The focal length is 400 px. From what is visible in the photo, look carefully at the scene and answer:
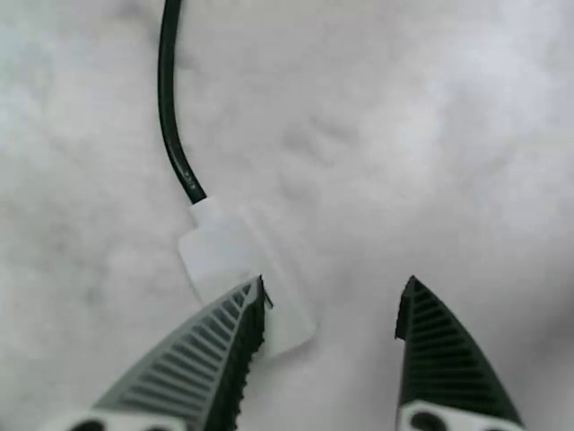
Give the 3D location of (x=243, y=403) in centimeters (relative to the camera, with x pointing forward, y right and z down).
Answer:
(16.0, -1.8, 7.4)

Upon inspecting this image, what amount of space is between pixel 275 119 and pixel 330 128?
19 mm

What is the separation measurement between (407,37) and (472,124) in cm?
3.5

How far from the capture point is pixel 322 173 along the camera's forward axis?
140 mm

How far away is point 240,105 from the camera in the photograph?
0.449 feet

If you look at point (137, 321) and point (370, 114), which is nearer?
point (370, 114)

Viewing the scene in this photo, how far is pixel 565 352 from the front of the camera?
14.7 centimetres

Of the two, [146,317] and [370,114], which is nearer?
[370,114]

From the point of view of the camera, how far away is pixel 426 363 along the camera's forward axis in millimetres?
91

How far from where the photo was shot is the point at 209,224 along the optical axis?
0.146m

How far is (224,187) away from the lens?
0.469 feet

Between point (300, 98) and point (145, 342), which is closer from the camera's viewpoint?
point (300, 98)

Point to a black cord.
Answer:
[171, 108]

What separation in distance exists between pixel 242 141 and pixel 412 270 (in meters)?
0.075

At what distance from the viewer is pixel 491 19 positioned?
12.6 cm

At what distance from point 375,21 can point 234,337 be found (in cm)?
10.4

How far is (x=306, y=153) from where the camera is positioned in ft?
0.455

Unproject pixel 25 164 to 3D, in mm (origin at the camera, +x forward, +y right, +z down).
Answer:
(146, -94, -19)
